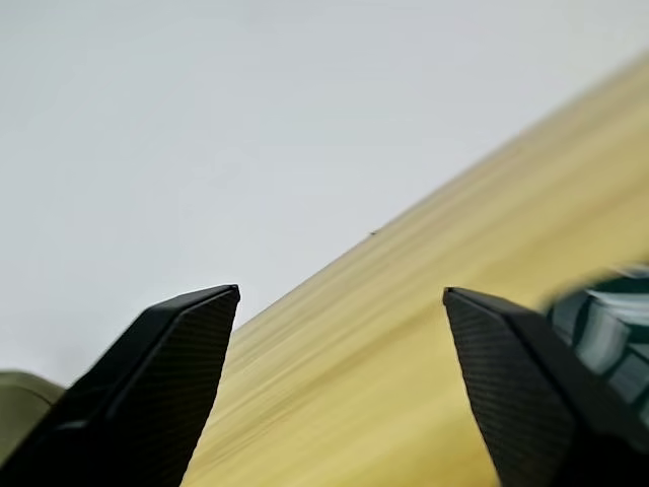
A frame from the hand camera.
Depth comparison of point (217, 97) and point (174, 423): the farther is point (217, 97).
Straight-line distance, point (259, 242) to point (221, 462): 44.6 cm.
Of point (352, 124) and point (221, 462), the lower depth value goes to point (221, 462).
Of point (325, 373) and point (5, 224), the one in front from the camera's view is point (325, 373).
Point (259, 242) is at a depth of 68.7 cm.
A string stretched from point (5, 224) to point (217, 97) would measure 55.2 cm.
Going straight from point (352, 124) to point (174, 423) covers 63.1 cm.
